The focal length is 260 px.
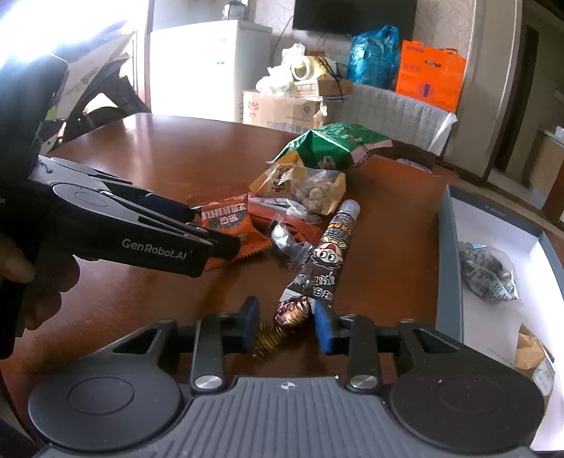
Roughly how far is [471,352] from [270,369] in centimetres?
11.7

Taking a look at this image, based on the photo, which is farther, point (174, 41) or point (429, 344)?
point (174, 41)

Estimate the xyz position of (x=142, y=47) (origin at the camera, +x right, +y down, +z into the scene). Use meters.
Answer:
(-1.201, -1.602, 1.481)

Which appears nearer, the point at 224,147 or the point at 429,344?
the point at 429,344

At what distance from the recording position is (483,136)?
157.2 centimetres

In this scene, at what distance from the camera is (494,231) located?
0.283 meters

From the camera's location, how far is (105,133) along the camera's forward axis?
0.480 metres

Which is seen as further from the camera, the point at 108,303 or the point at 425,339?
the point at 108,303

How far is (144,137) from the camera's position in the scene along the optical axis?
44.4cm

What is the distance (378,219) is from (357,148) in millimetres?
86

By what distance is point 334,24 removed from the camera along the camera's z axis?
4.950ft

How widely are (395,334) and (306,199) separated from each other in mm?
197

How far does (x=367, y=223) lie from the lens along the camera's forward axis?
10.89 inches

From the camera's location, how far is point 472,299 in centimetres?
19.6

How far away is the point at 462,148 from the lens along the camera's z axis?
172.2cm

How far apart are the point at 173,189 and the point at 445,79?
1.701 meters

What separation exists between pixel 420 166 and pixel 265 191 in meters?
1.643

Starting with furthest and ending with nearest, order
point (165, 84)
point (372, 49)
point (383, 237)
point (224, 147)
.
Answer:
point (165, 84)
point (372, 49)
point (224, 147)
point (383, 237)

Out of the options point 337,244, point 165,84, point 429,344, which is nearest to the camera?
point 429,344

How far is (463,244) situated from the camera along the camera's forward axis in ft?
0.672

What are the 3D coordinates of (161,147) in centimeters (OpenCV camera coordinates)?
(-21.9, -16.1, 40.0)

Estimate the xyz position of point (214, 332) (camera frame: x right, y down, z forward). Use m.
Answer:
(-0.024, 0.031, 0.082)

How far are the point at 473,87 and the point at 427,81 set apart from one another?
60.1 cm
